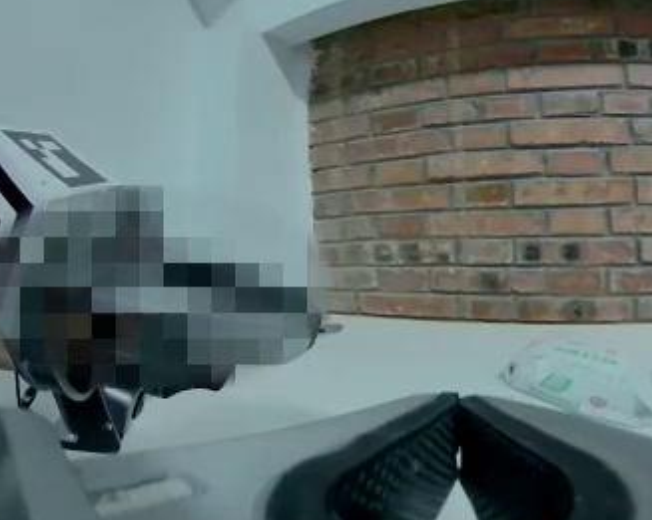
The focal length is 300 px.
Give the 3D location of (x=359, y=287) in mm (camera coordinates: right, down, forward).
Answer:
(79, 67, 730)

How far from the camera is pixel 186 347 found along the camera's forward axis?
13.6cm

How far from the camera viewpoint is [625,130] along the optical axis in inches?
13.33

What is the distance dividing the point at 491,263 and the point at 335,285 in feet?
1.264

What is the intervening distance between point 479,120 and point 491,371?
47.9 cm

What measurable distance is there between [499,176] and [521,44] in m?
0.289

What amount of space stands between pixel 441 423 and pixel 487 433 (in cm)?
1.5

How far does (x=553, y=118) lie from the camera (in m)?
0.423

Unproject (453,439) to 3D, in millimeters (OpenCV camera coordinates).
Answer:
(40, 65, 91)

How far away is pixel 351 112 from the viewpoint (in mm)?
683

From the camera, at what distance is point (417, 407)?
0.092 m

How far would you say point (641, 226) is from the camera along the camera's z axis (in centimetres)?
34.5

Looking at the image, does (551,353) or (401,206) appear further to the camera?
(401,206)

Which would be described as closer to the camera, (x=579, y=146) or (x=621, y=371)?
(x=621, y=371)

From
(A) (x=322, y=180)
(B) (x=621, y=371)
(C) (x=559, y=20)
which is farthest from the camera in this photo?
(A) (x=322, y=180)

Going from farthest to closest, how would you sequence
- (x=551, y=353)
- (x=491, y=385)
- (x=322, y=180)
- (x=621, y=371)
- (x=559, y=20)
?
(x=322, y=180)
(x=559, y=20)
(x=491, y=385)
(x=551, y=353)
(x=621, y=371)

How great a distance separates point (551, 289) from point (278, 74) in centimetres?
78.3

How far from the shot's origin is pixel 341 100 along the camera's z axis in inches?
27.40

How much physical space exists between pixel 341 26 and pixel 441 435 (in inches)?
30.70

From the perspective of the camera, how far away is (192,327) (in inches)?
5.36

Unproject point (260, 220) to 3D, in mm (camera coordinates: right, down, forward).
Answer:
(-143, -85, 687)

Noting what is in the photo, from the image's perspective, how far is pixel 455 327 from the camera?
568 millimetres

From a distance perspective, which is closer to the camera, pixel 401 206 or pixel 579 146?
pixel 579 146
